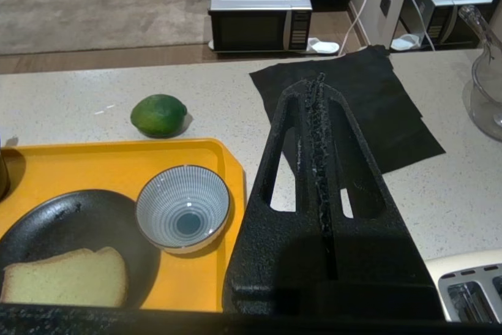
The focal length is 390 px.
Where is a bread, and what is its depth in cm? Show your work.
Position in the image: (78, 278)
Edge pixels: (4, 273), (127, 277)
Apparent size = √((127 - 4)² + (277 - 273)²) = 123 px
Real size ≈ 14.2 cm
Depth = focal length × real size / apparent size = 390 × 14.2 / 123 = 45.0 cm
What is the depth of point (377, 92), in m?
0.709
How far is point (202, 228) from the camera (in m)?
0.511
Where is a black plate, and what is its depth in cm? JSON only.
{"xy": [84, 219], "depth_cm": 51.5}
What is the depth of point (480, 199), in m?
0.575
